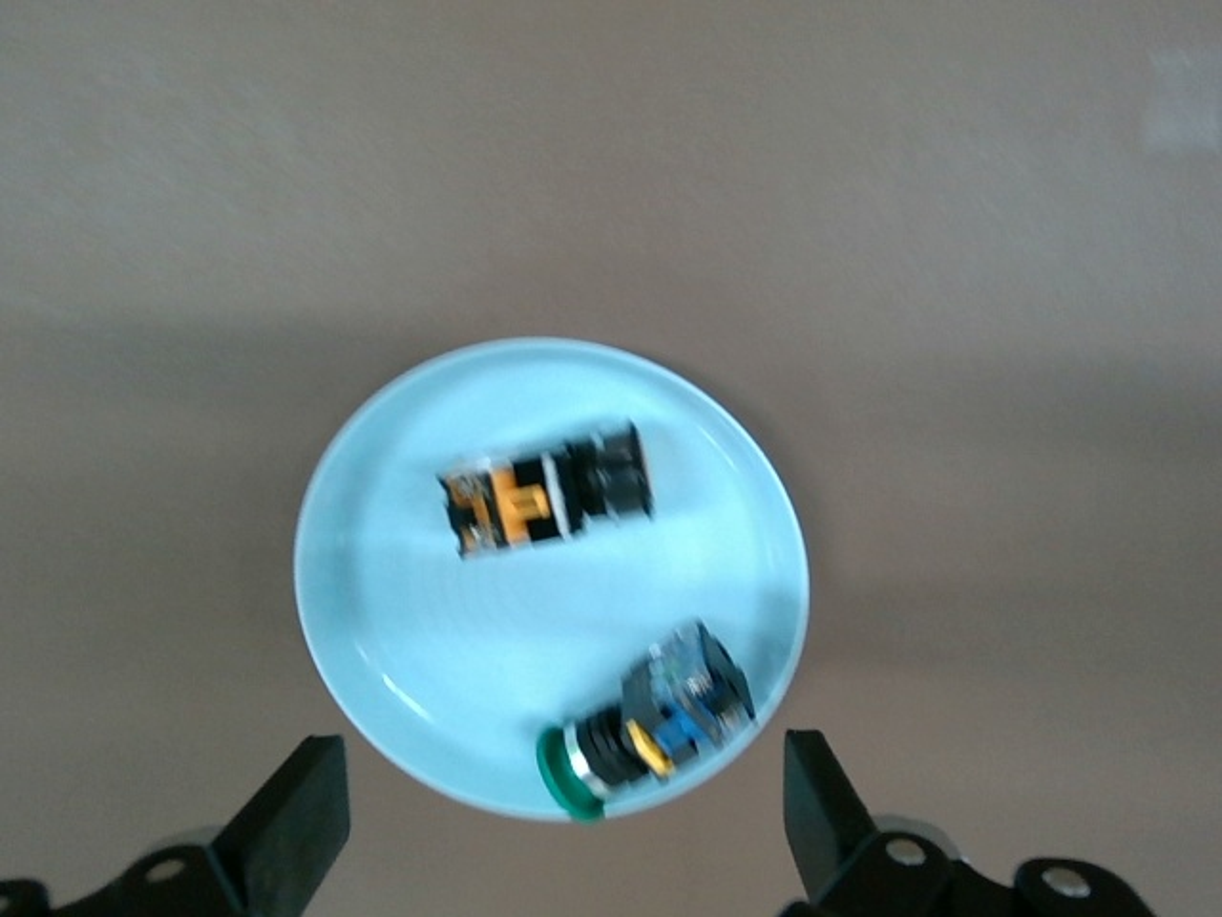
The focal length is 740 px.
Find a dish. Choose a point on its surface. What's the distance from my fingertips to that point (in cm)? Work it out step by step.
Where the fingertips would meet: pixel (570, 747), depth ≈ 16.4 cm
Dish: pixel (400, 612), depth ≈ 29.0 cm
Forward = object depth - fingertip depth = 29.0 - 16.4 = 12.6 cm
Right of the fingertips ≈ -7.5 cm
Down from the fingertips ≈ -0.5 cm
Total distance = sqrt(forward^2 + right^2 + down^2) = sqrt(12.6^2 + (-7.5)^2 + (-0.5)^2) = 14.7 cm
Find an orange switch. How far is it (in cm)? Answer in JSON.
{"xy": [537, 497], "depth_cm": 23.8}
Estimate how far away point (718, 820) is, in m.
0.310
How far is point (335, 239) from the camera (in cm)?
26.0
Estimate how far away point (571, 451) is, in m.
0.242
